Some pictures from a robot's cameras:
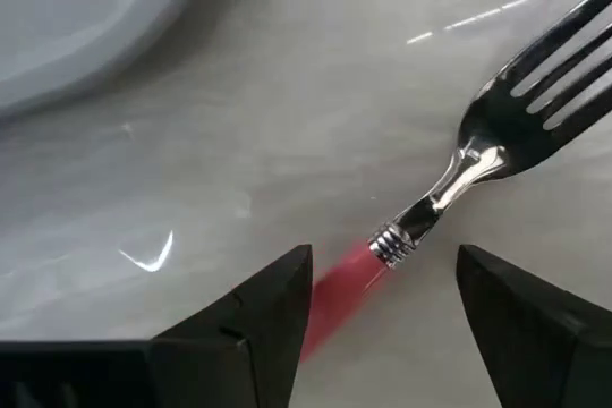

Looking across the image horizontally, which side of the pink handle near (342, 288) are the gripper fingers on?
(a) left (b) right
b
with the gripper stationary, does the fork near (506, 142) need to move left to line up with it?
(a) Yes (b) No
a
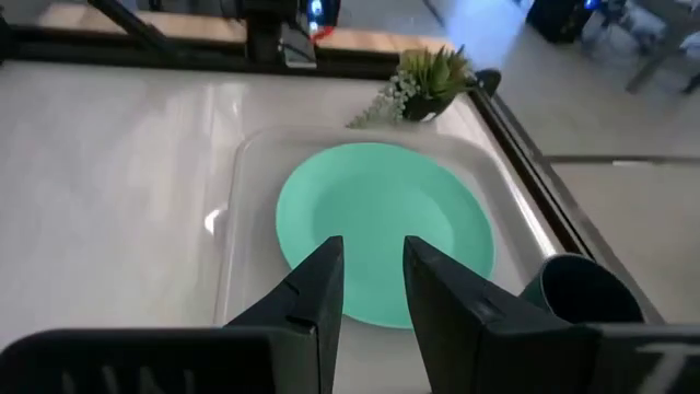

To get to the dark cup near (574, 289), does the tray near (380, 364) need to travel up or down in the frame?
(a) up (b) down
a
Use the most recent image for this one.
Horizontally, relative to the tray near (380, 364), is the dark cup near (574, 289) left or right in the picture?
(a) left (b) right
b
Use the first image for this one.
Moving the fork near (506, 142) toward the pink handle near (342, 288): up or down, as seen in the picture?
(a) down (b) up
a
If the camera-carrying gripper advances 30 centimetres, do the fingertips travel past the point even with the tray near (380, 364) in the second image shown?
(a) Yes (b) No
a
